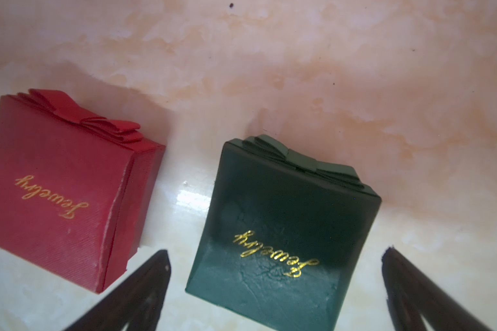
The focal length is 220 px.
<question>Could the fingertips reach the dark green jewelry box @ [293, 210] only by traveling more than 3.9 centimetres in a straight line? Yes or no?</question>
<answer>No</answer>
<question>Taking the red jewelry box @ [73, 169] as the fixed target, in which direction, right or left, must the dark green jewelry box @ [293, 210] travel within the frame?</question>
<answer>Left</answer>
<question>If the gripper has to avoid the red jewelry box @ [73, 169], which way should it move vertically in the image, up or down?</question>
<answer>Down</answer>
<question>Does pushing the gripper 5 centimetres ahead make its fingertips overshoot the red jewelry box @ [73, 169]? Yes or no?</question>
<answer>Yes</answer>
